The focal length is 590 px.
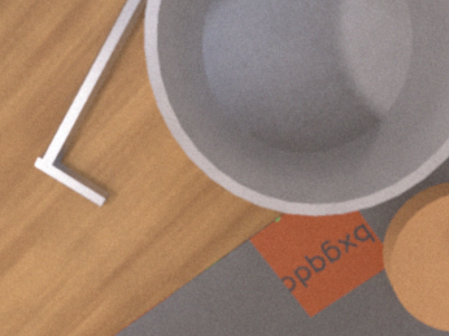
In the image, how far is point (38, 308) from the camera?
26.0cm

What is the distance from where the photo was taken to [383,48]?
0.729 ft

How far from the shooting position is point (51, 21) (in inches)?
9.32

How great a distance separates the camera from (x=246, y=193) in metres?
0.15

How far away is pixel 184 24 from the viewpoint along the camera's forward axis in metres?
0.18

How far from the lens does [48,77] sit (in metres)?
0.24

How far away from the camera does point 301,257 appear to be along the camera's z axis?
0.794 ft

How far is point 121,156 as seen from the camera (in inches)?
9.60
